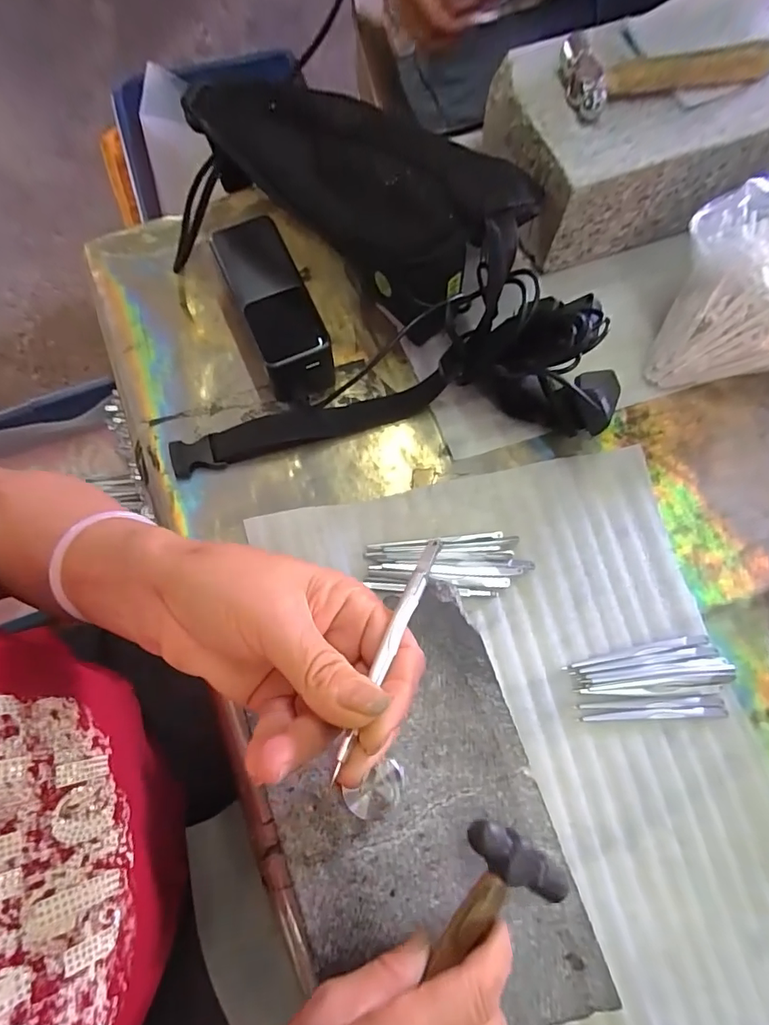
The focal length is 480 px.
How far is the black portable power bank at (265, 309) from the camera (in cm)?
38.1
